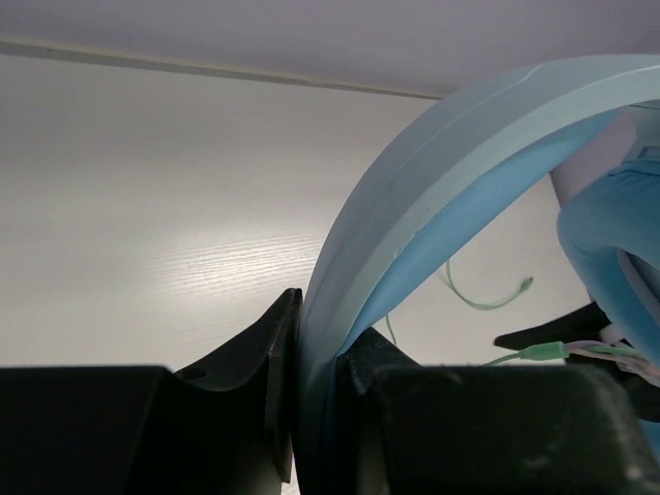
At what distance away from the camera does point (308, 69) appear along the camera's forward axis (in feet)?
1.967

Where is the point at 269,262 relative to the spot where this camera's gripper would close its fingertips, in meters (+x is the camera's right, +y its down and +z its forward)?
(-0.074, -0.005, 0.358)

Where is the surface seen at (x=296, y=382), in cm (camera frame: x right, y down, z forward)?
(-0.9, 3.1, 9.8)

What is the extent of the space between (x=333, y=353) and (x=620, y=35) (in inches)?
33.96

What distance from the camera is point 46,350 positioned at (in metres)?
0.377

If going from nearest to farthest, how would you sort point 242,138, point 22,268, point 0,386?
point 0,386
point 22,268
point 242,138

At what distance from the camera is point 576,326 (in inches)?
14.13

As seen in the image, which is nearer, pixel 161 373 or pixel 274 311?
pixel 161 373

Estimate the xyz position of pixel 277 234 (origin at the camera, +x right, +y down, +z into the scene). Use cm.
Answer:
(-7.1, -2.4, 52.3)

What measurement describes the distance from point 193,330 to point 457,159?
0.420 m

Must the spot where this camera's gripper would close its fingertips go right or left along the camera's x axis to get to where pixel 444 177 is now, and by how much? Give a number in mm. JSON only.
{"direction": "right", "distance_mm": 28}

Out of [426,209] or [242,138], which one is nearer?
[426,209]

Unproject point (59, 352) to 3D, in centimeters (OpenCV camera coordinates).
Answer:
(-26.1, 9.4, 38.1)

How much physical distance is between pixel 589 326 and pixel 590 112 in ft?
1.119

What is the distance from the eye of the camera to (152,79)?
19.49 inches

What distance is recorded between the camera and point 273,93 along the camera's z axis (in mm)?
576

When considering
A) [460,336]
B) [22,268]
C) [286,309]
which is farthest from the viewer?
[460,336]

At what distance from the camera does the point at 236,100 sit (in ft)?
1.785

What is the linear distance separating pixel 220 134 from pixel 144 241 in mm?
172

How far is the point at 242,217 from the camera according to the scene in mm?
506

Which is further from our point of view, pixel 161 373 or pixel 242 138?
pixel 242 138

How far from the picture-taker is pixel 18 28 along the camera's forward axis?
0.419 meters

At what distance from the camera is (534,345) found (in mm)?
379

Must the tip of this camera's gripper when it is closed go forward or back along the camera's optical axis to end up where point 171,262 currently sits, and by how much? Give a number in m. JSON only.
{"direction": "forward", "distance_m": 0.302}

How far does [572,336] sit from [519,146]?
0.352 metres

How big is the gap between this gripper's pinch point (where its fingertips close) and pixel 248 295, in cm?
34.9

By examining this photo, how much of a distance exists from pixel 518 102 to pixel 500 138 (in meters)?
0.011
